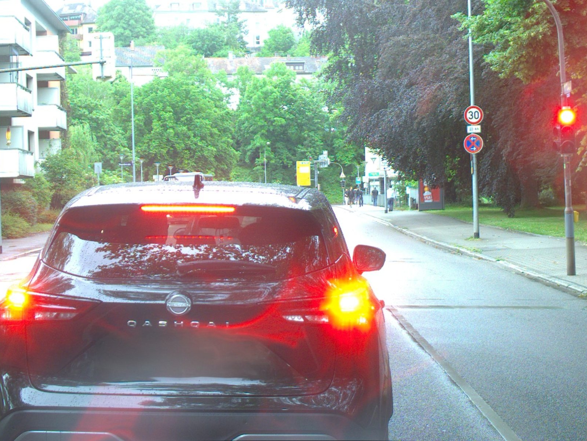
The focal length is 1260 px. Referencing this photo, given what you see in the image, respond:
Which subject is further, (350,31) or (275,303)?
(350,31)

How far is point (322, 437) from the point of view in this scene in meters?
5.14

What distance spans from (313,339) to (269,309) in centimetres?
24

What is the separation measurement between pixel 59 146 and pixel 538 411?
6046 cm

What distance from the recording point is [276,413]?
505 cm

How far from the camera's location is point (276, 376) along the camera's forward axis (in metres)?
5.11

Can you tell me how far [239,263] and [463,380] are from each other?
19.4 feet

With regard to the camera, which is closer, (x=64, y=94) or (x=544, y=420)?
(x=544, y=420)

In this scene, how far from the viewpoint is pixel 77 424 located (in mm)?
5084

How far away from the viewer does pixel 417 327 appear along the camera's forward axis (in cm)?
1509

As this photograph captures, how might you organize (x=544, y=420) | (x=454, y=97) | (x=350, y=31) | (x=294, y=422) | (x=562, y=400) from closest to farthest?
(x=294, y=422), (x=544, y=420), (x=562, y=400), (x=454, y=97), (x=350, y=31)

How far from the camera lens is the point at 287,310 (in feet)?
17.0

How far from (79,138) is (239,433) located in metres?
71.2

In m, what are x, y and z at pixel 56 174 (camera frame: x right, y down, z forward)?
(-12.36, -2.40, 65.54)

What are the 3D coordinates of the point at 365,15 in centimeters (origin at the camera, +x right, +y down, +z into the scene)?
(360, -1008, 6234)

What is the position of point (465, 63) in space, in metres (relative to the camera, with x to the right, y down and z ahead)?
(6.06, -5.46, 44.14)

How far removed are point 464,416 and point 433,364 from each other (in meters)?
2.91

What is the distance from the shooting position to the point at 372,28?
206 feet

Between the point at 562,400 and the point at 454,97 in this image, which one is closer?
the point at 562,400

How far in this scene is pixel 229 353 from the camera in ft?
16.9

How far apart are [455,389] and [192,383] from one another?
557 cm

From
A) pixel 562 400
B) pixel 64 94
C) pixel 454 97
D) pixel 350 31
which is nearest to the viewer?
pixel 562 400

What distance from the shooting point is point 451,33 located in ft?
165
